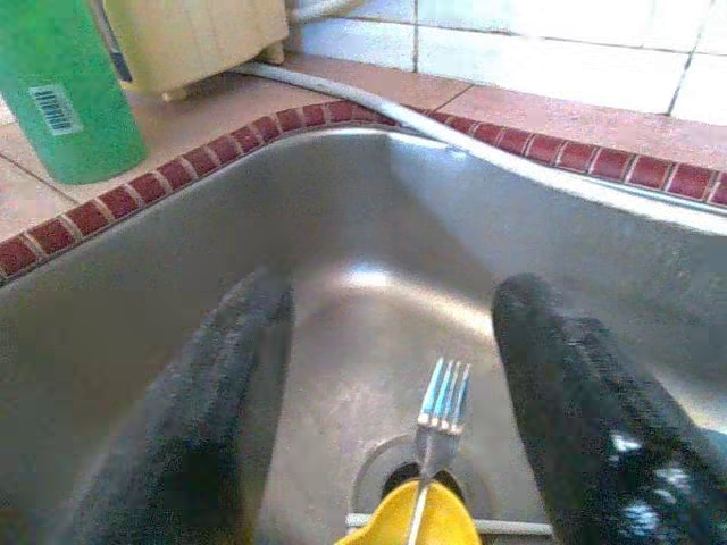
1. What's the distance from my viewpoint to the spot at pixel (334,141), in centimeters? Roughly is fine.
33 centimeters.
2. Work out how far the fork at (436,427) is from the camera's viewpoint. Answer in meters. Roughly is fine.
0.26 meters.
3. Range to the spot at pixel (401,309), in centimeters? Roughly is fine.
38 centimeters.
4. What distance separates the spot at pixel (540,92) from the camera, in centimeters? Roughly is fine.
33 centimeters.
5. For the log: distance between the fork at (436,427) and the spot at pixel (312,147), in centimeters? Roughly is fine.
21 centimeters.
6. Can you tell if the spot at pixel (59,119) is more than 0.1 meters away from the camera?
Yes.
